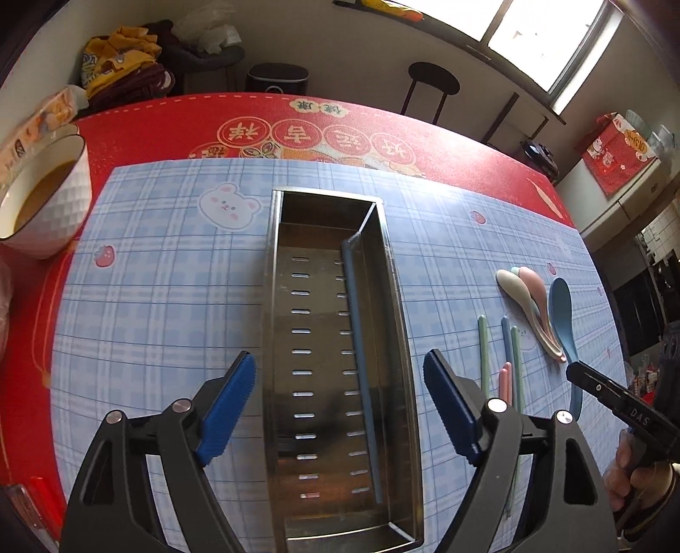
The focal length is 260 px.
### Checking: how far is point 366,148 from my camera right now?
roughly 33cm

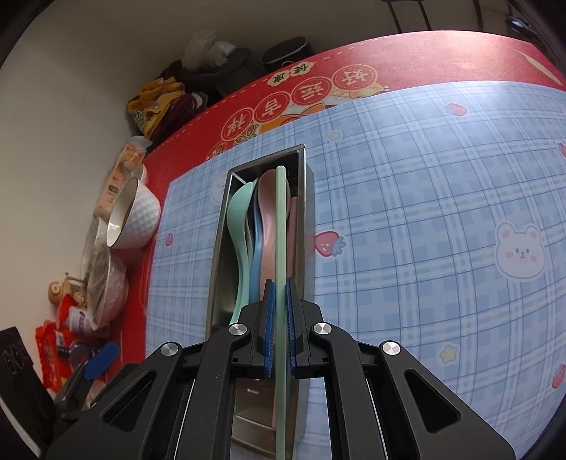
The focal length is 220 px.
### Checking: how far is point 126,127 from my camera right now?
roughly 67cm

